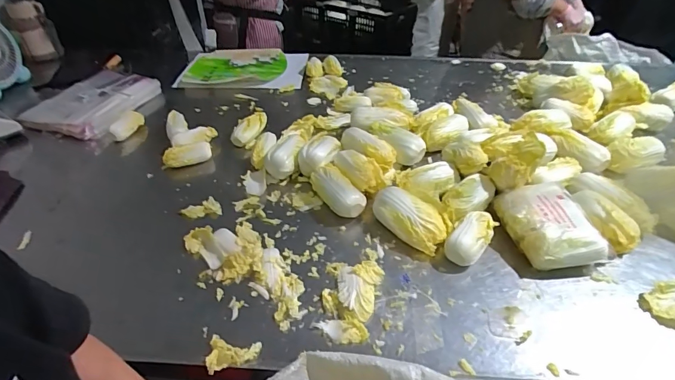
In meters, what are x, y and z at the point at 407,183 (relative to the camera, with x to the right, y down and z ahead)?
(0.147, -0.014, 0.836)

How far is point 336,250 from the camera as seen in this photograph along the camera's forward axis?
2.535 ft

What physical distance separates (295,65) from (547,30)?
1.00m

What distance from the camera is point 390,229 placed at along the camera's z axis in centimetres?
79.1

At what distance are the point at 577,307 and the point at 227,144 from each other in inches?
33.54

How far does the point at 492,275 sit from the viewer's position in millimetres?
727

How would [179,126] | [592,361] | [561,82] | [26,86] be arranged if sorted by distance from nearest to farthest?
1. [592,361]
2. [179,126]
3. [561,82]
4. [26,86]

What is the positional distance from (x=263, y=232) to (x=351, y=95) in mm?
561

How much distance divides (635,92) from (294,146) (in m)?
0.90

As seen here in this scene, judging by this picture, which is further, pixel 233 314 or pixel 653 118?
pixel 653 118

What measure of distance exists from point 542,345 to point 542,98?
31.33 inches

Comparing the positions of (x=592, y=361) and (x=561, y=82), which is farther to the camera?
(x=561, y=82)

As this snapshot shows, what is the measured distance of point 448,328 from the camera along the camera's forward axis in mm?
641

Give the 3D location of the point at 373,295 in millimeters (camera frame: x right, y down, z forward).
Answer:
(59, 174, 660)

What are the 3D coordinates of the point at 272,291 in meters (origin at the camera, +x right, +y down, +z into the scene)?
(-0.111, 0.174, 0.687)

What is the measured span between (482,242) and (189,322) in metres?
0.52

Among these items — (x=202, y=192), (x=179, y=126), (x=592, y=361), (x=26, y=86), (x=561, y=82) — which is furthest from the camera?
(x=26, y=86)

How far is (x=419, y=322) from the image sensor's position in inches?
25.37

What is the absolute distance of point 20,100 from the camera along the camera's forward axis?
1.23 meters

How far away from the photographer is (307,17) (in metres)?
2.01

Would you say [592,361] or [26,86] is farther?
[26,86]

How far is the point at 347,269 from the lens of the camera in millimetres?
714

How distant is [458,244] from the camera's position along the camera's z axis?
717 millimetres
